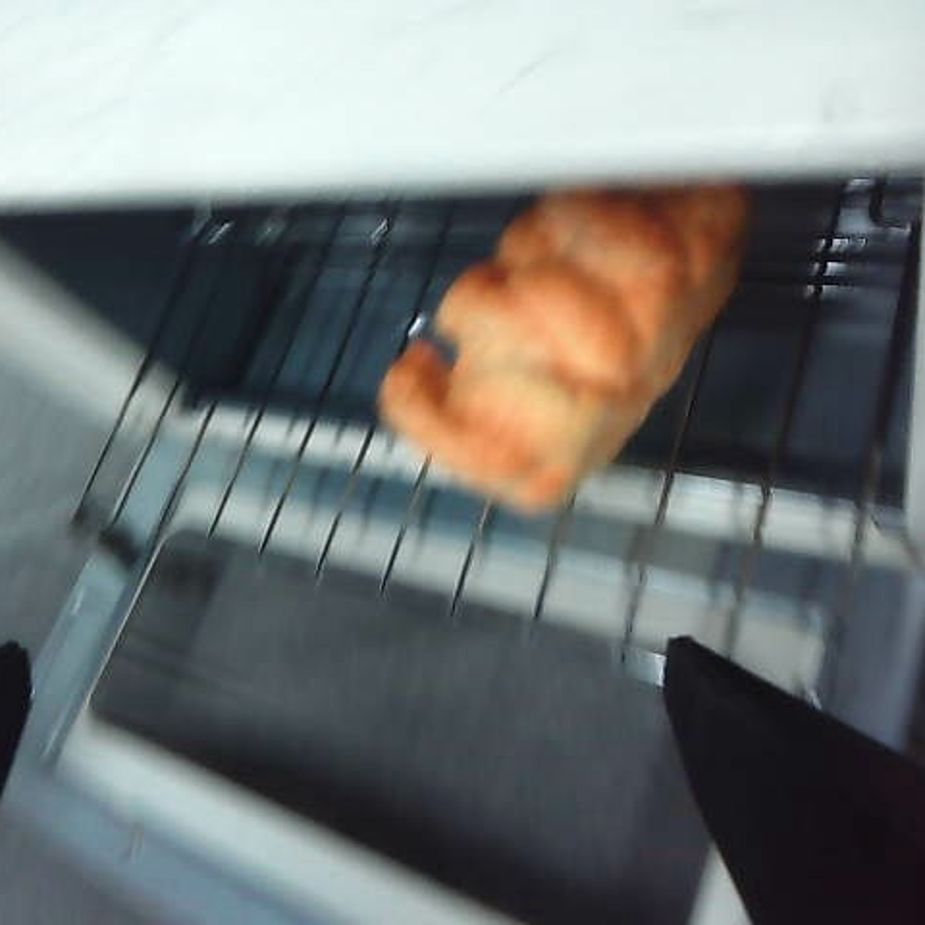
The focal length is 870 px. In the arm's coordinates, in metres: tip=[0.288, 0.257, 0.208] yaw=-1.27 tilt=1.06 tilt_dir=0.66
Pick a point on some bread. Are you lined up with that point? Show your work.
Bread: pixel (571, 328)
Spot straight below the gripper: (678, 863)
Offset right in the image ~ 0.027 m (as if seen from straight overhead; perspective puts the point's pixel left of the landing spot)
Offset up in the image ~ 0.091 m
Image right, in the arm's axes = (cos(yaw), sin(yaw)) = (cos(-1.27), sin(-1.27)) = (0.296, -0.955)
Image up, in the arm's axes = (-sin(yaw), cos(yaw)) = (0.955, 0.296)
Move = offset right * image right + offset up * image up = 0.027 * (0.296, -0.955) + 0.091 * (0.955, 0.296) = (0.095, 0.001) m
New position = tip + move = (0.288, 0.257) + (0.095, 0.001) = (0.383, 0.258) m
Distance to move = sqrt(0.095**2 + 0.001**2) = 0.095 m
Lined up (within 0.02 m)? 0.095 >= 0.02, so no
